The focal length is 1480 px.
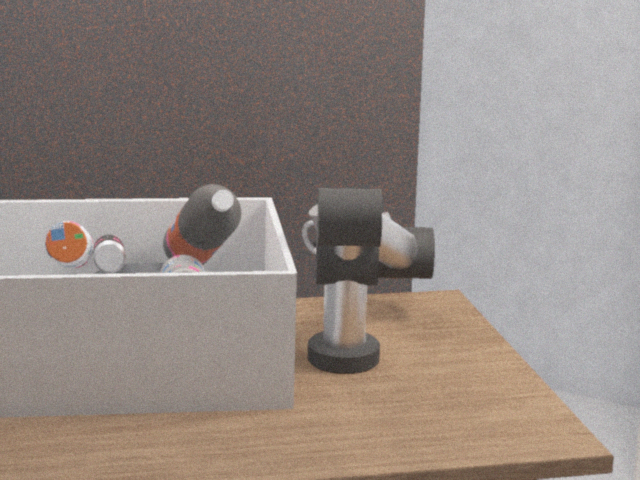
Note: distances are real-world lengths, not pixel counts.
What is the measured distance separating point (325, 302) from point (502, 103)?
2.227 metres

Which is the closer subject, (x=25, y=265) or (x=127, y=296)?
(x=127, y=296)

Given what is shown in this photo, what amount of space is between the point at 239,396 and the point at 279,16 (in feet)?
3.109

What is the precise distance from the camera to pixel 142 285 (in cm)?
217.4

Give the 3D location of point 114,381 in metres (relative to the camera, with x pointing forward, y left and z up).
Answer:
(2.215, 0.308, -0.212)

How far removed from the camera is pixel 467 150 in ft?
15.096

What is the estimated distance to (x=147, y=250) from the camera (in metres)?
2.567

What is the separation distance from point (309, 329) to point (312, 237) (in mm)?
509

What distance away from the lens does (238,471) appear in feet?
6.764

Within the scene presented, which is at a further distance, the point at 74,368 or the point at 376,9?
the point at 376,9

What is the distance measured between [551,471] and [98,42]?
1.265m

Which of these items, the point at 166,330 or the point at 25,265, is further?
the point at 25,265

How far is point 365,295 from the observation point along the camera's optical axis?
240.4 centimetres

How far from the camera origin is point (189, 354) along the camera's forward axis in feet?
7.274

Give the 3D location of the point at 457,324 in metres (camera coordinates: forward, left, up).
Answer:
(2.627, -0.244, -0.150)

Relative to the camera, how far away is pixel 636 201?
438.2 cm

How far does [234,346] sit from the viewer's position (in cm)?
222.2

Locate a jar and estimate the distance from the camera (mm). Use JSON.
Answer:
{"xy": [69, 245], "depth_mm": 2354}
